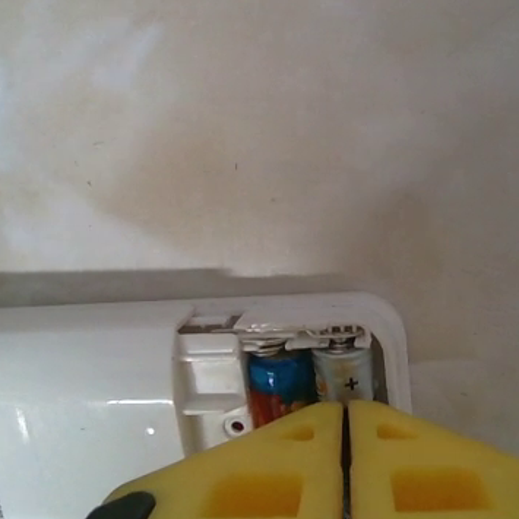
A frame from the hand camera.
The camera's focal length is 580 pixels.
**Question:** lateral delta fingertips to the battery @ <341, 364>
**Answer:** 1 millimeter to the left

**Question:** you need to point at the battery @ <341, 364> - up or down in your camera picture?
A) down B) up
**Answer:** B

